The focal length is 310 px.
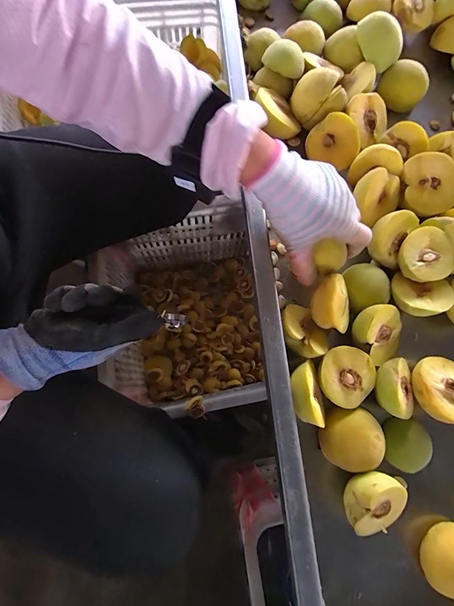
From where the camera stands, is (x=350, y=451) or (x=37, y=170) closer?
(x=350, y=451)

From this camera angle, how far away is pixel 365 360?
32.9 cm

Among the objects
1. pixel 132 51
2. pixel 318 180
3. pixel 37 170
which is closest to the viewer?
pixel 132 51

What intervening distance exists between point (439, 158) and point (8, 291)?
53.6 cm

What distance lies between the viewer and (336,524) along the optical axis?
0.33 m

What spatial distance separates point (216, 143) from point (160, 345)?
0.52 m

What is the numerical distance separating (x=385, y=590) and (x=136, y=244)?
2.070 feet

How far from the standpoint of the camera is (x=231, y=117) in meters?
0.25

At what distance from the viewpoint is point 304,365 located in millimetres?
314

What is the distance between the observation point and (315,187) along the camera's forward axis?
0.942ft

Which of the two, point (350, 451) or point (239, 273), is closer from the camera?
point (350, 451)

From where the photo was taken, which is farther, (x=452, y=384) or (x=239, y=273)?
(x=239, y=273)

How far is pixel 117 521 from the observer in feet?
0.92

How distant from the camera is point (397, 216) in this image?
36.3 cm

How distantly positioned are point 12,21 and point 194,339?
22.81 inches

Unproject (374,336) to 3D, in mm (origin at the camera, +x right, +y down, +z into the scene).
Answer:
(158, 36, 330)

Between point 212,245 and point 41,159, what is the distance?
374 mm

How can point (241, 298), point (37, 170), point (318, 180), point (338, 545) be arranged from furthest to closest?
point (241, 298), point (37, 170), point (338, 545), point (318, 180)

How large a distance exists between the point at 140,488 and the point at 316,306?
252mm

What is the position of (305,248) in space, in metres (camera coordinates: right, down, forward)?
(0.080, -0.056, 0.315)

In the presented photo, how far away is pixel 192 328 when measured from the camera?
717mm

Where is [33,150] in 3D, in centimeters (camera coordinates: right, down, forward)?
(-24.2, -19.1, 38.4)

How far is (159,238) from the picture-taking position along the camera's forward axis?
0.62 m
